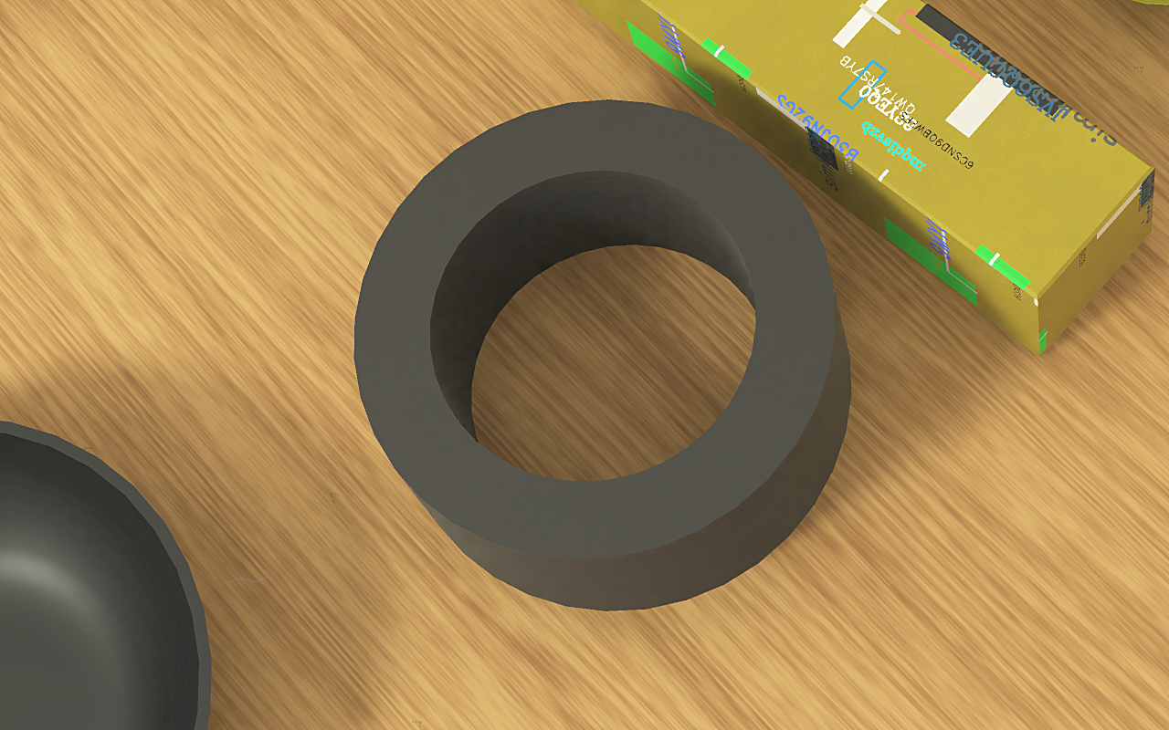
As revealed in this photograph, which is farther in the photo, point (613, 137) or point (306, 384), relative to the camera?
point (306, 384)

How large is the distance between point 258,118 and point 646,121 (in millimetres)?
122

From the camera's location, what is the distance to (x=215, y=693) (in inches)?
27.25

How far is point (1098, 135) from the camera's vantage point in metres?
0.657

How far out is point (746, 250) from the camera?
2.150 feet

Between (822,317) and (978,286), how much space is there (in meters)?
0.048

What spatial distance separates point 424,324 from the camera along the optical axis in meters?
0.662

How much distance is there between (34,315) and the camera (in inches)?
28.87

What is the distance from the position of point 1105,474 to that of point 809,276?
0.088m

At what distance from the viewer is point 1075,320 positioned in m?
0.687

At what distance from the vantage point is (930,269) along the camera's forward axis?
0.693 metres

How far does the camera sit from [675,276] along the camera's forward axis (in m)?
0.708

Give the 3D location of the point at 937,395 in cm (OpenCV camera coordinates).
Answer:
(8.5, 0.7, 68.7)

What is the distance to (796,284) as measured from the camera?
65.0 centimetres

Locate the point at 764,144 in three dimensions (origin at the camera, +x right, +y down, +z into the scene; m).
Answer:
(0.045, -0.055, 0.712)

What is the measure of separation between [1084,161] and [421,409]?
0.534ft

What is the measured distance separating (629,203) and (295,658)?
0.448ft

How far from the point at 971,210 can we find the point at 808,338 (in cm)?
4.9

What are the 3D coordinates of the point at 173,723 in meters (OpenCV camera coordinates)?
(-0.097, 0.085, 0.673)

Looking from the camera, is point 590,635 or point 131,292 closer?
point 590,635
